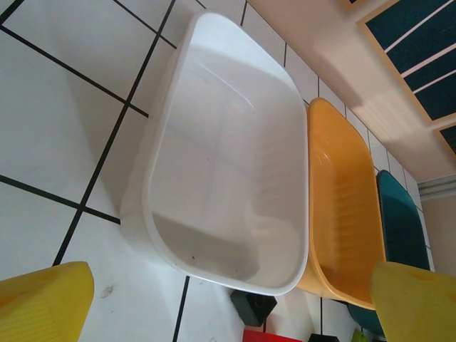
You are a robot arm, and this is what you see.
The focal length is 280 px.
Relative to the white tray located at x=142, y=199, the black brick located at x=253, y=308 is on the right in the image.
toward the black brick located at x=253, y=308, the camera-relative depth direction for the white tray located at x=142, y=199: farther
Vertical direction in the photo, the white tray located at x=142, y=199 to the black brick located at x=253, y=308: down.
